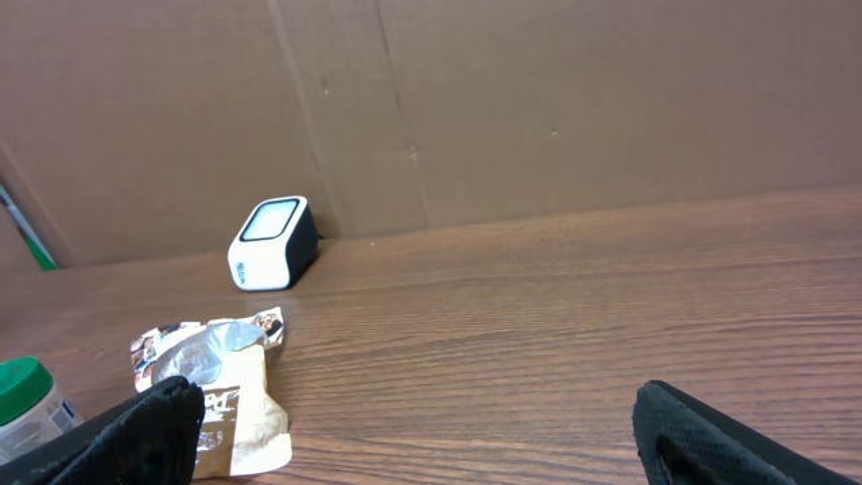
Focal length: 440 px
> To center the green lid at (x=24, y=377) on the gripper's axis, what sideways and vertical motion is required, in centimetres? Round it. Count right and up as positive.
-32, -17
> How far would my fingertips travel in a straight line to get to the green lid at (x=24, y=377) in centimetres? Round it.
41
